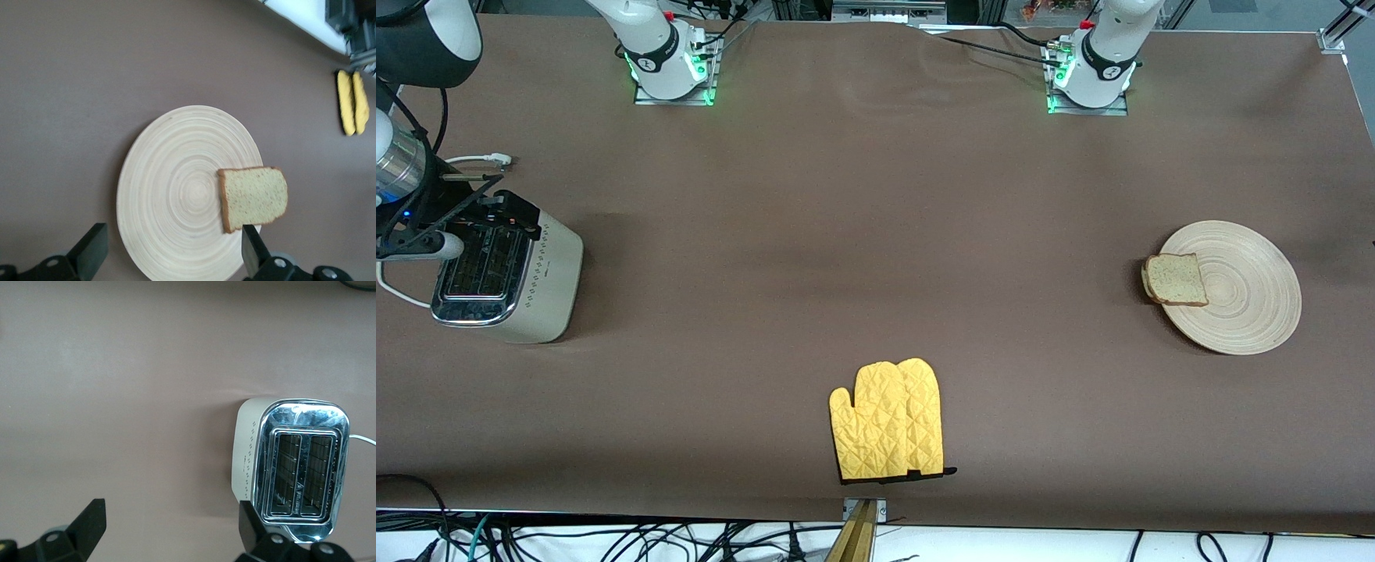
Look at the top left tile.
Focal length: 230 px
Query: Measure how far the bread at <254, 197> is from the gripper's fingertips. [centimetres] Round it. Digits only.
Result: 30
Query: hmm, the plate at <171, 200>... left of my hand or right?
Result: left
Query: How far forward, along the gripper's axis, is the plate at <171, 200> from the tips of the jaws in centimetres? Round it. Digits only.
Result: 20
